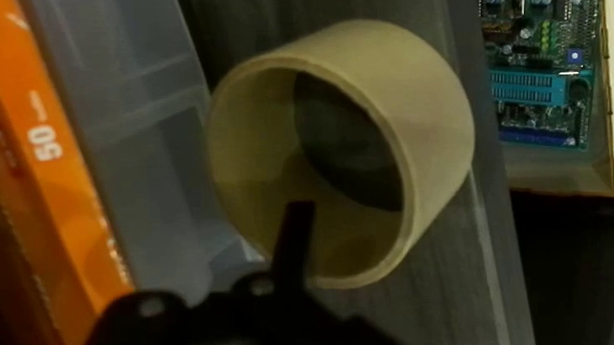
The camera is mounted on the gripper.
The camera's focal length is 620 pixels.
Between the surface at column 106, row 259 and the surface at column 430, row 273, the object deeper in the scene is the surface at column 430, row 273.
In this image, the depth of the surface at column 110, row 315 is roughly 0.109m.
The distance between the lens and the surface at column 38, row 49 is 0.137m.
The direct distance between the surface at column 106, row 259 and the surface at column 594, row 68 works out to 0.352m.
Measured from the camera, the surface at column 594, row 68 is 0.395m away.
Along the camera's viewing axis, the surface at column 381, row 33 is 0.165m out.
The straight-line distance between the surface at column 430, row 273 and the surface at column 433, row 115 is 0.067m.
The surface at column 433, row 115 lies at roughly 0.154m from the camera.
